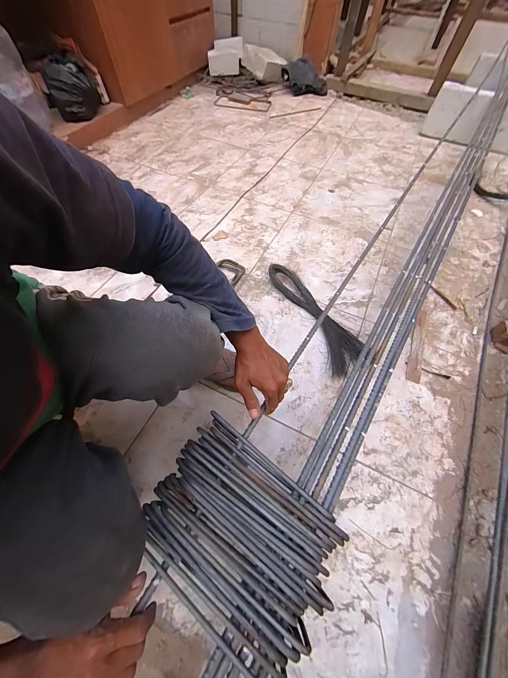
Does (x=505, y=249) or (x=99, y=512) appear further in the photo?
(x=505, y=249)

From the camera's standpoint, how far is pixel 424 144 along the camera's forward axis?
54.44 inches

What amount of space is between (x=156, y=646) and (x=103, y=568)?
15.08 inches

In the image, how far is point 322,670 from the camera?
410mm

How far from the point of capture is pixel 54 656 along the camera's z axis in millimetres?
260

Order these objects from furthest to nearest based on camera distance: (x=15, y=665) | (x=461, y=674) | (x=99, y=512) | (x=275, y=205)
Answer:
(x=275, y=205), (x=461, y=674), (x=15, y=665), (x=99, y=512)

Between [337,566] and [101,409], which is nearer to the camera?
[337,566]

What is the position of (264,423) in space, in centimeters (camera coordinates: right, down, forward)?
(2.5, 20.4, 59.8)

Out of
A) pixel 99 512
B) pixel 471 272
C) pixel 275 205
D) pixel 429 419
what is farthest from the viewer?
pixel 275 205

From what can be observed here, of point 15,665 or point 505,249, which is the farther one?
point 505,249

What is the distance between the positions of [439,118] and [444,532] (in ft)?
6.293

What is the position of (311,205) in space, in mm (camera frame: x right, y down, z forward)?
(248, -578, 1066)

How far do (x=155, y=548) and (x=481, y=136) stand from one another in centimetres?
168.5

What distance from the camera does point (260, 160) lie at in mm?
1259

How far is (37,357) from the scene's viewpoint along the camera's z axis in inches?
9.55

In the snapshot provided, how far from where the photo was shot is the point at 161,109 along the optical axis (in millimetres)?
1530

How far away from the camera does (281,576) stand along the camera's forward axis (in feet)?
1.018

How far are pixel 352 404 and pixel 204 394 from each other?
357 mm

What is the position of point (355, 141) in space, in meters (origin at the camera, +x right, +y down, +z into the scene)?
(0.578, -1.124, 1.400)

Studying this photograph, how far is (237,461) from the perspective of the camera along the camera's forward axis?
38.4 centimetres

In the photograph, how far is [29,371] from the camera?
0.780ft

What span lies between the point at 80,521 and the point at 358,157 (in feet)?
5.552

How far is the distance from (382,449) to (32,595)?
61.8 centimetres
